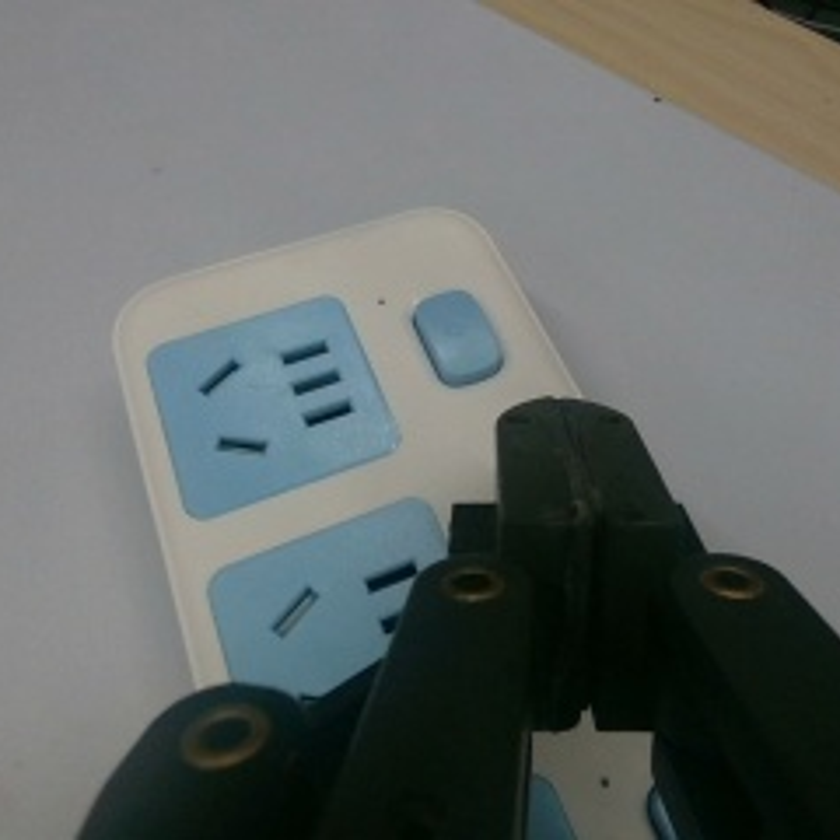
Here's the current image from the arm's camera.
How wide does the blue switch @ 460,341 measure?
about 1.2 centimeters
For this image, determine the depth of the blue switch @ 460,341.
about 12.9 centimeters
